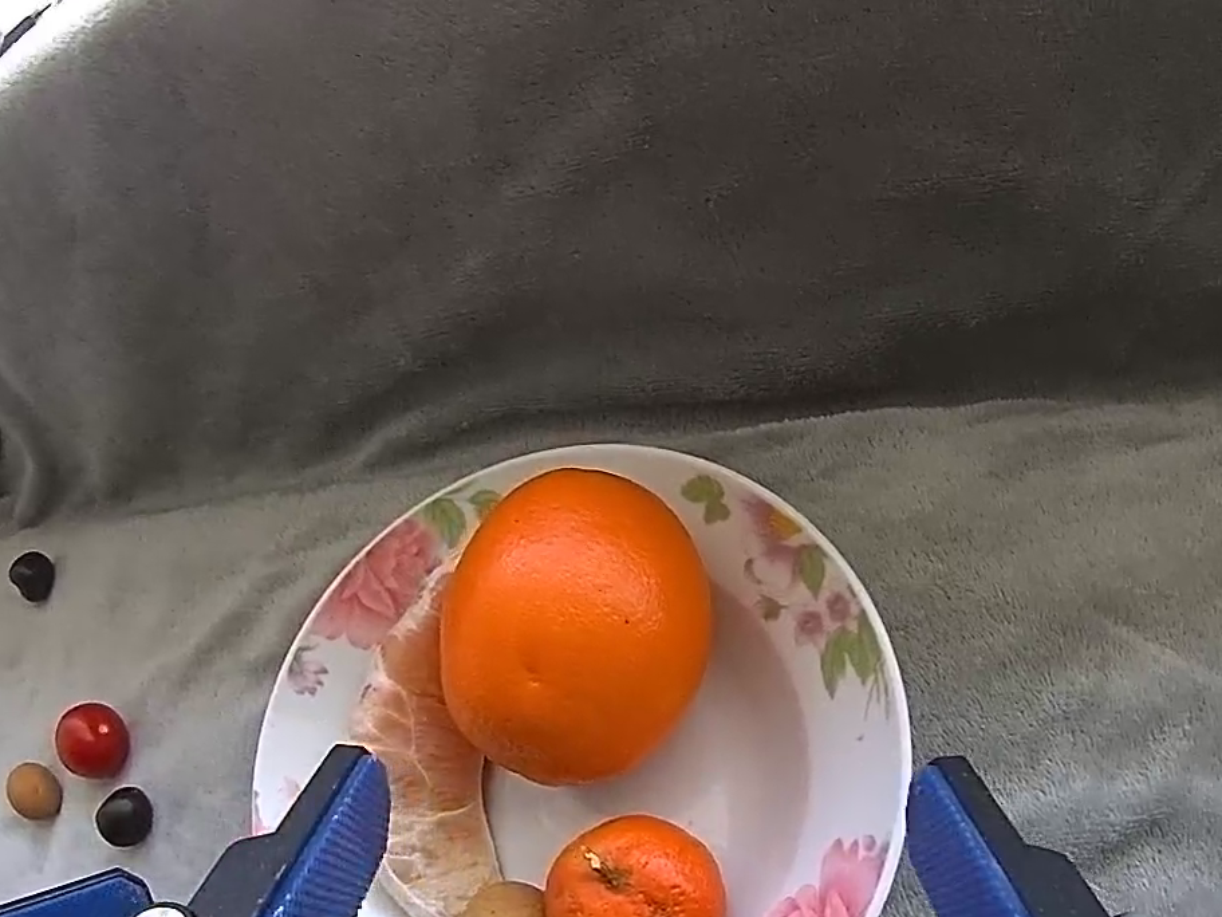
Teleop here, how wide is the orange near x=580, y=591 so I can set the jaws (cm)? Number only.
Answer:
6.2
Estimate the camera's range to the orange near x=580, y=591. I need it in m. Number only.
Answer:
0.176
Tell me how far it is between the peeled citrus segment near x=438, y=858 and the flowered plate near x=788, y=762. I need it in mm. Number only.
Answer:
95
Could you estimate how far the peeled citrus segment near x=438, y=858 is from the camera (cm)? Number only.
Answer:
20.3
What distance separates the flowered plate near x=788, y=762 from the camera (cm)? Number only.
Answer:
19.4
